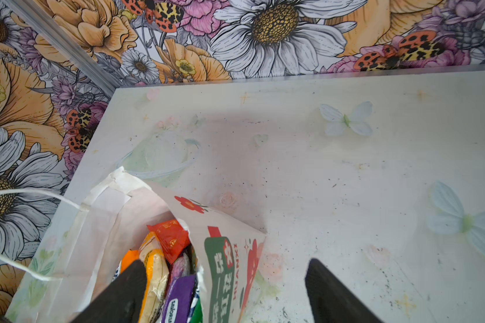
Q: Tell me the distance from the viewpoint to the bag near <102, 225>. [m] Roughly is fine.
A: 0.24 m
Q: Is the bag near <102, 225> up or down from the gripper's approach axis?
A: down
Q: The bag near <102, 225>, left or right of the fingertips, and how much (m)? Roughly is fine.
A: 0.15 m to the left
